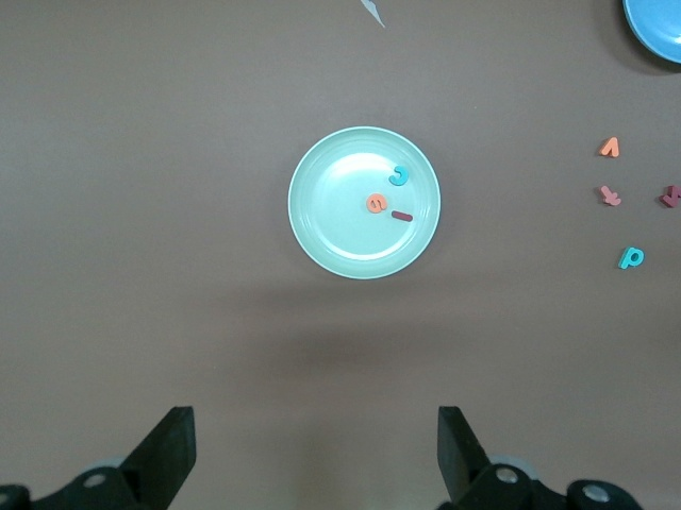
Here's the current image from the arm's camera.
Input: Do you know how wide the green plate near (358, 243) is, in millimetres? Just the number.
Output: 196
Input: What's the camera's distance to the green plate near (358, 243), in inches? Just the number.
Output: 22.1
